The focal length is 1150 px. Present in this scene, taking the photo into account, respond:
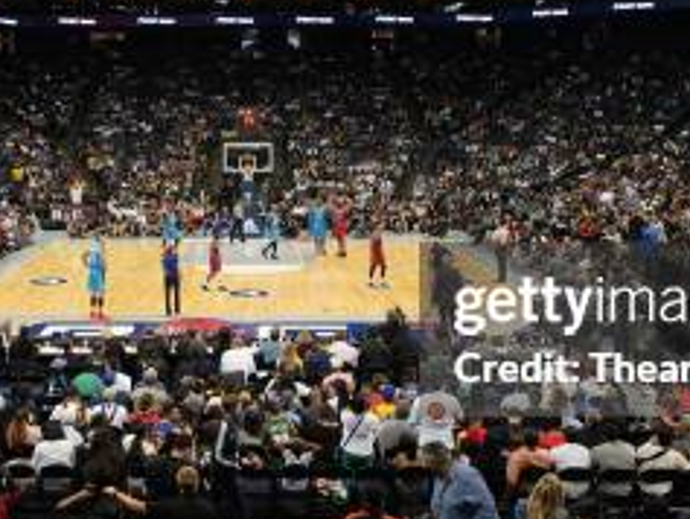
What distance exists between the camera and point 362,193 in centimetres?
3918

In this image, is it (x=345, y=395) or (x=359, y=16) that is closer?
(x=345, y=395)

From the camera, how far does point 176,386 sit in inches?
584

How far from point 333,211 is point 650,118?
13823 mm

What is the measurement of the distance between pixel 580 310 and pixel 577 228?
20.6 meters

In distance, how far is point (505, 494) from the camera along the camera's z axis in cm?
1127

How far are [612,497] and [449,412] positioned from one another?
5.21 feet

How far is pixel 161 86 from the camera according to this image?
4837 centimetres

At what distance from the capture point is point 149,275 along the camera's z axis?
93.5 ft

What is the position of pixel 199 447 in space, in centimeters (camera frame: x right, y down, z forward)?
(-145, 183, 1154)

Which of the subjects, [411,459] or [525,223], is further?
[525,223]

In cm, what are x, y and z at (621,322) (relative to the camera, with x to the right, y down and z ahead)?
(238, 52, 1034)

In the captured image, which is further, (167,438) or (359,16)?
(359,16)

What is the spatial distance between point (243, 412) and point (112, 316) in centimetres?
1108

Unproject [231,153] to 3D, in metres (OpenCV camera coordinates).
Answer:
(-4.39, -4.10, 44.02)

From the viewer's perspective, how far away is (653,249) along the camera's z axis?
11444 mm

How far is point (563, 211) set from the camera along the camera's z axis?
33.5 metres

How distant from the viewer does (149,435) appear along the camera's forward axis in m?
11.7

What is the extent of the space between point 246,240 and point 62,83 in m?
17.3

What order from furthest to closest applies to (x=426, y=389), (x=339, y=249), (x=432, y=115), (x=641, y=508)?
1. (x=432, y=115)
2. (x=339, y=249)
3. (x=426, y=389)
4. (x=641, y=508)

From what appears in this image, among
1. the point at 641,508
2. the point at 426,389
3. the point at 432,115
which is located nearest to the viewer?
the point at 641,508

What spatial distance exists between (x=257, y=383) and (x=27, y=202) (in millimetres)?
23953

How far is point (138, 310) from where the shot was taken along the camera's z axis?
78.0 feet
